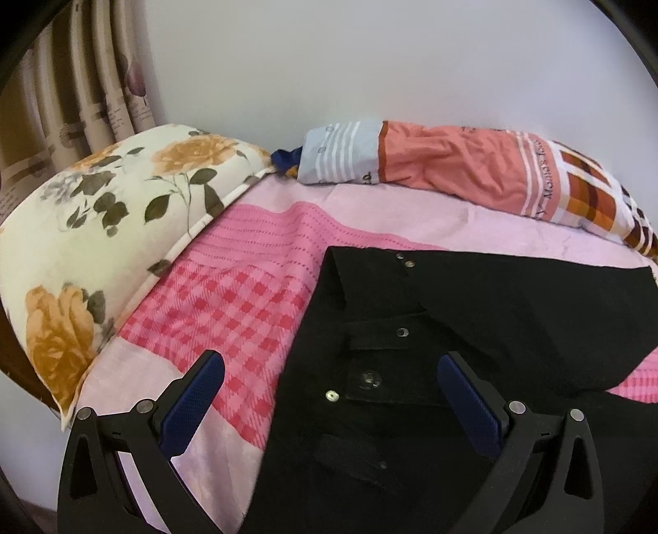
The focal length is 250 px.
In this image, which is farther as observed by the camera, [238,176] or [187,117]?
[187,117]

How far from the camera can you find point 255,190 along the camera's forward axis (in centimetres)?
43.8

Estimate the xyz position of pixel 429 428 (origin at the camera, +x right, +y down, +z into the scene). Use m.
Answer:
(0.075, 0.114, 0.153)

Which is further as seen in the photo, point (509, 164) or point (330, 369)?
point (509, 164)

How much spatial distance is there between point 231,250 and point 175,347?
169 millimetres

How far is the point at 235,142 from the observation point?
434mm

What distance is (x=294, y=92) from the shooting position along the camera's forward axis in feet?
1.544

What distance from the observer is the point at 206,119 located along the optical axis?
1.875 feet

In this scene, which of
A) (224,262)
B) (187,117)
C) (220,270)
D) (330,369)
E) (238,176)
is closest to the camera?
(330,369)

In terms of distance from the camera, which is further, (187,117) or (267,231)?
(187,117)

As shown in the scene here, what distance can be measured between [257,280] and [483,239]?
31.5cm

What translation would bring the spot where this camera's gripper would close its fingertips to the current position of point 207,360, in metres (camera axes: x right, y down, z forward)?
(-0.053, 0.002, -0.034)

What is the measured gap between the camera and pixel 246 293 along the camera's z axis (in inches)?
10.98

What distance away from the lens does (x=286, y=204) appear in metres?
0.406

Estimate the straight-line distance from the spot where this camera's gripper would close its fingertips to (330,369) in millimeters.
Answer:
86

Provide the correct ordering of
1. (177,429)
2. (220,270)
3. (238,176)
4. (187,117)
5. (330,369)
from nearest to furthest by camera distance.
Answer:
1. (177,429)
2. (330,369)
3. (220,270)
4. (238,176)
5. (187,117)

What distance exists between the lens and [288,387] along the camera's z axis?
197mm

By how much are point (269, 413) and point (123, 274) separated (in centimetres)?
27.1

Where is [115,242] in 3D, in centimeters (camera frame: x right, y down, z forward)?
(-30.2, -4.9, 25.8)

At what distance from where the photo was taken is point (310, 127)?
53.1 cm

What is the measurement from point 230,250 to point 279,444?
272mm

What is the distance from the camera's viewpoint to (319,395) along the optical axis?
0.627 feet

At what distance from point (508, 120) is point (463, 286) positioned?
42.8 centimetres

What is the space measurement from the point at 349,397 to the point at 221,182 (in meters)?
0.379

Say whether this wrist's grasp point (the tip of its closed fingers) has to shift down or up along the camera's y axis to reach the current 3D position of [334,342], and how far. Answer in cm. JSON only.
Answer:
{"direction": "down", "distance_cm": 2.3}

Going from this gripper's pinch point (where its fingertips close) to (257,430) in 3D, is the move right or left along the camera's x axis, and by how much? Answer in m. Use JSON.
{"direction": "left", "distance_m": 0.060}

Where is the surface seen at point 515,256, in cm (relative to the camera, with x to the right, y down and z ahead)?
(26.1, -2.9, 28.2)
